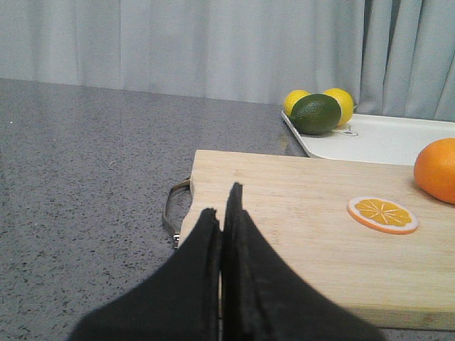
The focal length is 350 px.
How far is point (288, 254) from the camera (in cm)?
24.6
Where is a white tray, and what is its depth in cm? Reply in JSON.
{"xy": [384, 138], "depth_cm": 58.7}
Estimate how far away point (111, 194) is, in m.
0.33
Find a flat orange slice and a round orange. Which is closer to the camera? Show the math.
Flat orange slice: pixel (383, 215), depth: about 30.2 cm
Round orange: pixel (437, 171), depth: about 33.8 cm
Depths: 30.2 < 33.8
Closer: flat orange slice
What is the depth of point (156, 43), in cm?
72.6
